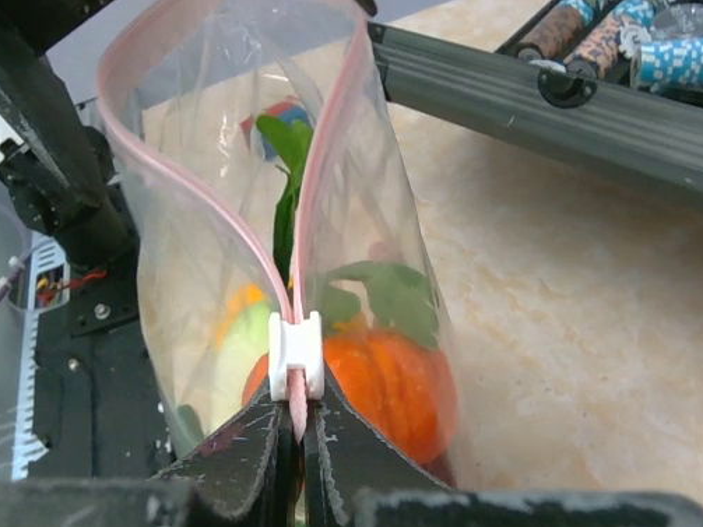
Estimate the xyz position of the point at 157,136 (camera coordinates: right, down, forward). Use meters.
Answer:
(-0.061, -0.040, 0.188)

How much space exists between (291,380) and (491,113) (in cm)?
29.6

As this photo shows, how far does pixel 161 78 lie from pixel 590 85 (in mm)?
241

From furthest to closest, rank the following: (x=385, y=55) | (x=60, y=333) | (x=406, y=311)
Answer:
(x=60, y=333), (x=385, y=55), (x=406, y=311)

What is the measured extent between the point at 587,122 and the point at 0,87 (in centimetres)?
28.8

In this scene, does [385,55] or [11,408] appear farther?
[11,408]

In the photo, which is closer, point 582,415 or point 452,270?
point 582,415

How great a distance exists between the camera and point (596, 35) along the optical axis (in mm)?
563

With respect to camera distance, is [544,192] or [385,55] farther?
[544,192]

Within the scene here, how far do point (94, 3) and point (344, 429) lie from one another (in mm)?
186

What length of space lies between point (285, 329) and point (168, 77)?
0.116 m

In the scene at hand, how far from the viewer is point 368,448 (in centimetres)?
8.8

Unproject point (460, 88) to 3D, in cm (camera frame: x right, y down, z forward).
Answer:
(6.7, -10.8, 38.2)

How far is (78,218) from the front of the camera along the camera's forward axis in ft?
1.729

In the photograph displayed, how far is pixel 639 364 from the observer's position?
422 millimetres

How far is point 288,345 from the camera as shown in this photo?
11.2 cm

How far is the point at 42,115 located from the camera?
0.563 ft

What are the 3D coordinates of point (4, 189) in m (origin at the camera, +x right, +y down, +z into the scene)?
(-0.411, -0.088, 0.692)

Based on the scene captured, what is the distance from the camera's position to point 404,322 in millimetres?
193

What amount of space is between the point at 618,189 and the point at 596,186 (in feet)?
0.059

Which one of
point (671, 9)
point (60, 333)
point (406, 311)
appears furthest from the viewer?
point (671, 9)

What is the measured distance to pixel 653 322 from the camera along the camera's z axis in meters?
0.441

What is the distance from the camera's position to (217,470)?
0.255 ft
